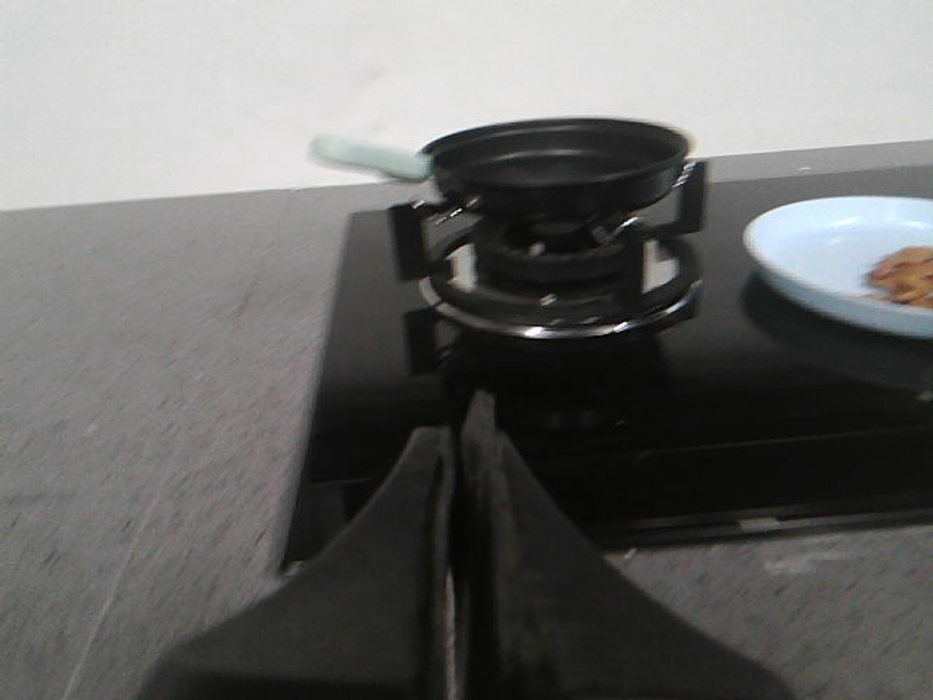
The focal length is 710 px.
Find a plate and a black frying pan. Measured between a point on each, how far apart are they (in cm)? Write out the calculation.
Plate: at (814, 248), depth: about 47.6 cm
Black frying pan: at (543, 168), depth: about 50.0 cm
Offset in the image plane: about 18.6 cm
Depth offset = 50.0 - 47.6 = 2.4 cm
Total distance = sqrt(offset in the image plane^2 + depth offset^2) = sqrt(18.6^2 + 2.4^2) = 18.8 cm
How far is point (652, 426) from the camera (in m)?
0.323
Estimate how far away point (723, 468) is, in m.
0.295
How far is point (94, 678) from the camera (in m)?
0.230
